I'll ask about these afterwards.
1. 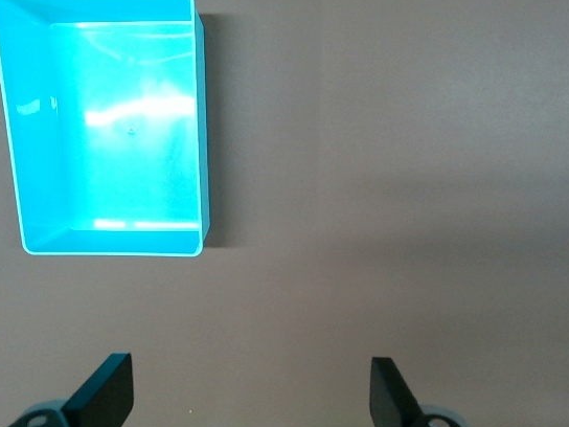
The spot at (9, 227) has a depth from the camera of 0.62 m.
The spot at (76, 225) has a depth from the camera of 0.62 m.
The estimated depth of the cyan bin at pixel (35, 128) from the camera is 0.55 m.
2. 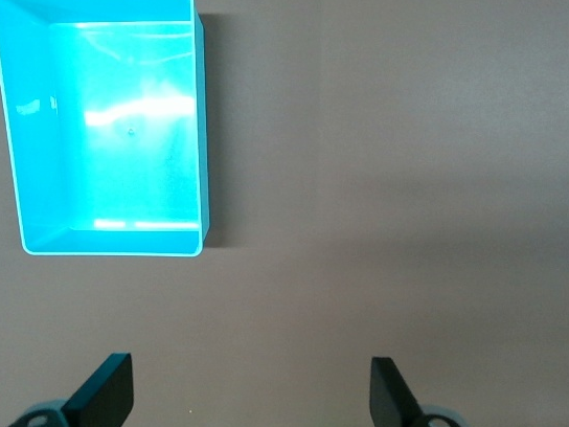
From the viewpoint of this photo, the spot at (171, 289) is 0.63 m away.
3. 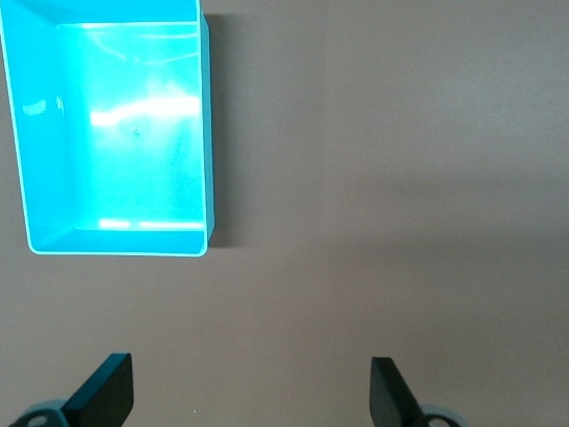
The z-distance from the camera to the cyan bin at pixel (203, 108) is 0.52 m.
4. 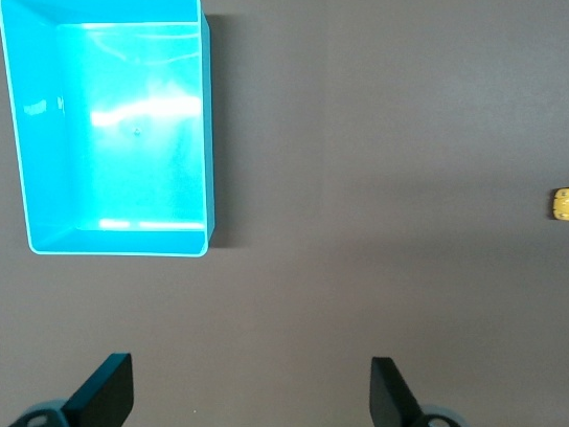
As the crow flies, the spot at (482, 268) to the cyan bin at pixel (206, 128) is 0.46 m.
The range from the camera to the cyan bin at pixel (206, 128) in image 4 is 0.54 m.
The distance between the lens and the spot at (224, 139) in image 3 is 0.59 m.
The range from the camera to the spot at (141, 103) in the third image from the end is 0.59 m.
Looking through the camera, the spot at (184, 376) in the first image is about 0.66 m away.
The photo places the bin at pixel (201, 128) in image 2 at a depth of 0.55 m.
